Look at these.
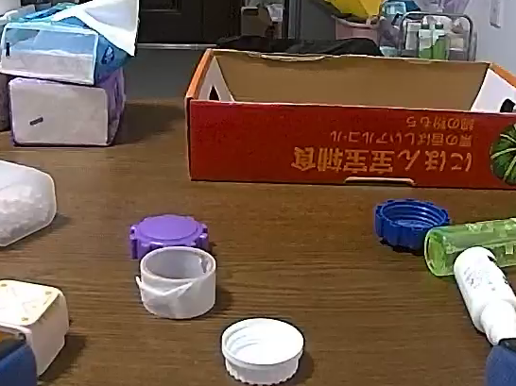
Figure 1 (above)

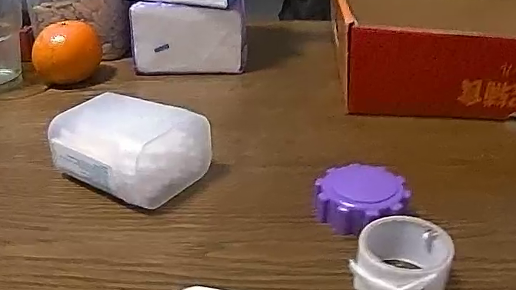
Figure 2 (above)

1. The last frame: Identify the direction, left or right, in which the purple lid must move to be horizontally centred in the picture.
left
